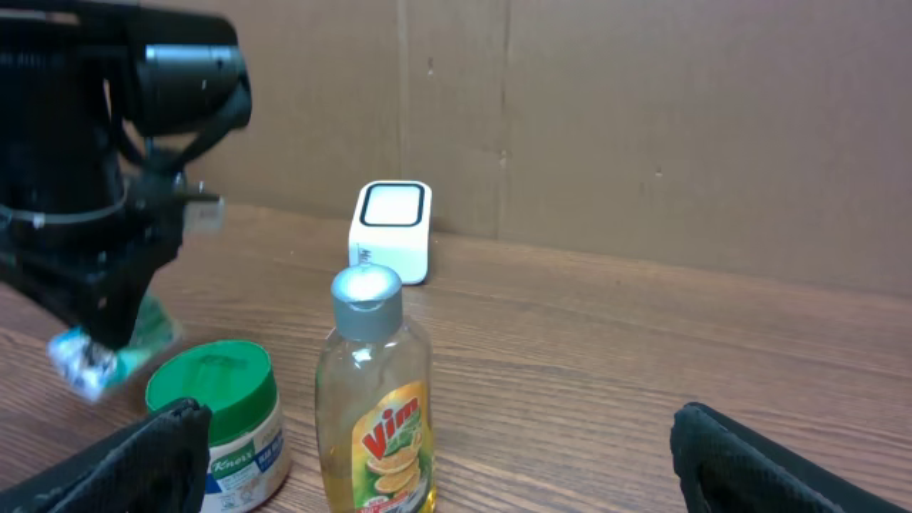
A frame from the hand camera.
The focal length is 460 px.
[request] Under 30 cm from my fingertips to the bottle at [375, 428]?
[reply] Yep.
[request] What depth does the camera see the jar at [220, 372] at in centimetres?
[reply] 26.6 cm.
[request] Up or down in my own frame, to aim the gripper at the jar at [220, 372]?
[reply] Down.
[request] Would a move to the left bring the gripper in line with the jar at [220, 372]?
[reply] Yep.
